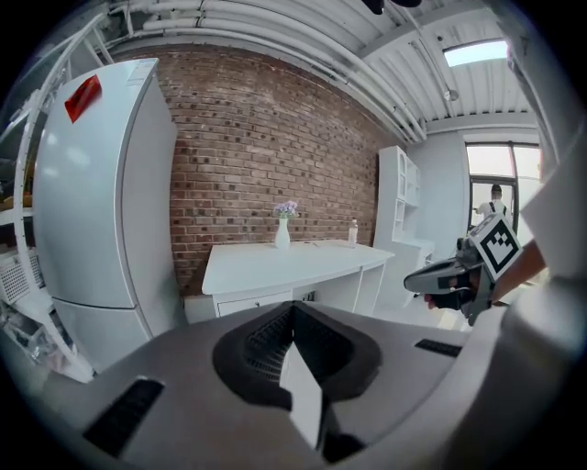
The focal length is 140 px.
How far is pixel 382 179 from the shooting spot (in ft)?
5.000

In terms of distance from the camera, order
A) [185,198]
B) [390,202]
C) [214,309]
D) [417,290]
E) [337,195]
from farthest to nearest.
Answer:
[390,202], [337,195], [214,309], [185,198], [417,290]

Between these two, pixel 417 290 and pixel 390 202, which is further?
pixel 390 202

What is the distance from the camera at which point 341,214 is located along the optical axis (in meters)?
1.413

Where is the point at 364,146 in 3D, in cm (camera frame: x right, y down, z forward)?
(89.0, -109.0, 144.4)

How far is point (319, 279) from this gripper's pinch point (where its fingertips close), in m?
0.596

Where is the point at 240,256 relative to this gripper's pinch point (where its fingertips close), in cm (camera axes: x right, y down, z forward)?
(-29.4, 7.0, 62.3)

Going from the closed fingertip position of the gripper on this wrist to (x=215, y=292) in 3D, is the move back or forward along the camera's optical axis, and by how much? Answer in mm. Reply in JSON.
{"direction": "forward", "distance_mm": 276}

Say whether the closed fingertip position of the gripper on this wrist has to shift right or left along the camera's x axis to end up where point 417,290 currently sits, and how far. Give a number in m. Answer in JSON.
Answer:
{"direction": "right", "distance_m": 0.195}

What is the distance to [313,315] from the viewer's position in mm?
85

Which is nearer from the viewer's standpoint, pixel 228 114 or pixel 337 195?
pixel 228 114

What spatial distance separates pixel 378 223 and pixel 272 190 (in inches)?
54.75

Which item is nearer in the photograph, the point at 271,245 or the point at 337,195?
the point at 271,245

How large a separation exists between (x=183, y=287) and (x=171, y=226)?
1.486ft

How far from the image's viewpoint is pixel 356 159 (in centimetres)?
140.3

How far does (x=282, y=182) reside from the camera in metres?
1.056

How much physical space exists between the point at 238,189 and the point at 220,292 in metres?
0.740

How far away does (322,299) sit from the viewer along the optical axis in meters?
1.187

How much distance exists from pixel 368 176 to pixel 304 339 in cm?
190.0

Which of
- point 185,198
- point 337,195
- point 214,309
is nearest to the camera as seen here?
point 185,198

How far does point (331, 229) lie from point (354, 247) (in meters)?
0.375

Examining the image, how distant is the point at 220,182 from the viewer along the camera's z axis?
85.1cm

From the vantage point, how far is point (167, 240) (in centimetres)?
65.4

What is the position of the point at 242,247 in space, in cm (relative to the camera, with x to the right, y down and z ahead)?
(-34.0, 9.0, 90.8)

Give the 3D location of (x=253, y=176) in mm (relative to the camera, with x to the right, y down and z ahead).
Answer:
(-285, -419, 948)

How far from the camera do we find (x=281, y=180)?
105.0 cm

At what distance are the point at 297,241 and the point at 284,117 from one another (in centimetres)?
107.0
